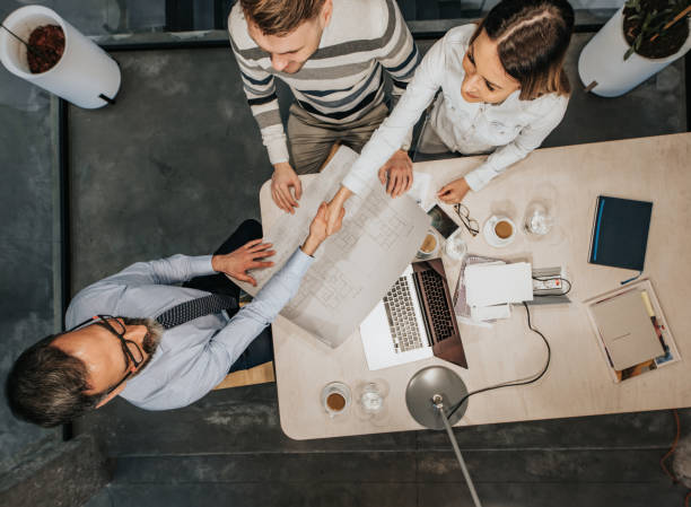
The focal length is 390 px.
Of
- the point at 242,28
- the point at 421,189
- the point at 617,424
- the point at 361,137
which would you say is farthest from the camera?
the point at 617,424

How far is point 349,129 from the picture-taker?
1713mm

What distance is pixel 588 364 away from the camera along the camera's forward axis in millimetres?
1352

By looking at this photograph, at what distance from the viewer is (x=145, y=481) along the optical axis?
2.13 m

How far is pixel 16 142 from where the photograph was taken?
2225 millimetres

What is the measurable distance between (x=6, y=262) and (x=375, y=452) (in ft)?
7.35

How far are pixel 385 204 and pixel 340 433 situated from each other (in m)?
0.81

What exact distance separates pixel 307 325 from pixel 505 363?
0.70 metres

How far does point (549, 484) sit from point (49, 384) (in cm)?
225

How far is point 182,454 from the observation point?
2.14 metres

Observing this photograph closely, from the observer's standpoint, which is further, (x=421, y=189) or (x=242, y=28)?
(x=421, y=189)

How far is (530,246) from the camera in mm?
1396

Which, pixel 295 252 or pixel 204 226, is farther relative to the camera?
pixel 204 226

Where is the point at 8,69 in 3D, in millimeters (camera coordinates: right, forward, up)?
(-1729, 2014, 944)

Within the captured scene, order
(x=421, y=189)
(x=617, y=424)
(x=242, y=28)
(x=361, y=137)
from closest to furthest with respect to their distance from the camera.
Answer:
(x=242, y=28), (x=421, y=189), (x=361, y=137), (x=617, y=424)

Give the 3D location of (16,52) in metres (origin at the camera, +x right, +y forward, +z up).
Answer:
(-1.59, 1.89, 0.97)

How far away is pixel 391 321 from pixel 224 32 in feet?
6.47

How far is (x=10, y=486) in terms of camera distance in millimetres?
1600

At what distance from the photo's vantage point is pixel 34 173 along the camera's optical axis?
2256 mm

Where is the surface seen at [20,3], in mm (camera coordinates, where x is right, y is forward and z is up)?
(-1919, 2320, 1475)

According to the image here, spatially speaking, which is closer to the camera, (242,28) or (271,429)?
(242,28)

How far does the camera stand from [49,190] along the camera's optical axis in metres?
2.28

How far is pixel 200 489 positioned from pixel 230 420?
1.29ft
